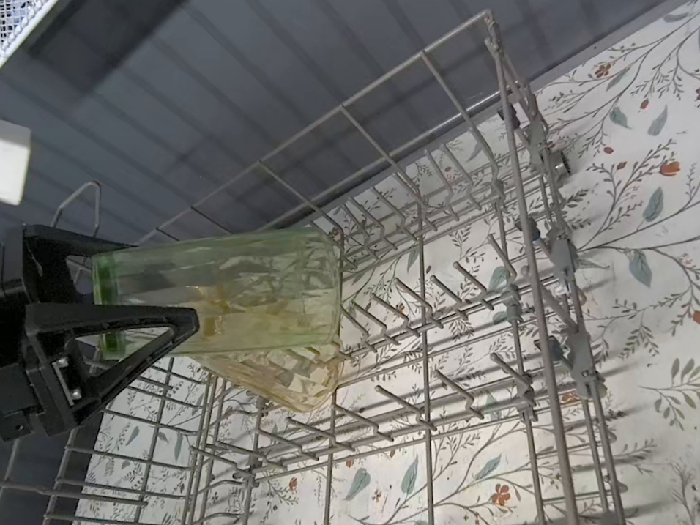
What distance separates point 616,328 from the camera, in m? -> 0.357
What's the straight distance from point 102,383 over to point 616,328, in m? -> 0.347
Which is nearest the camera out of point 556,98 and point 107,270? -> point 107,270
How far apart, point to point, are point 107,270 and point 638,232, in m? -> 0.385
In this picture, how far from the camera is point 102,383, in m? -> 0.294
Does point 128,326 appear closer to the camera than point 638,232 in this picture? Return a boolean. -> true
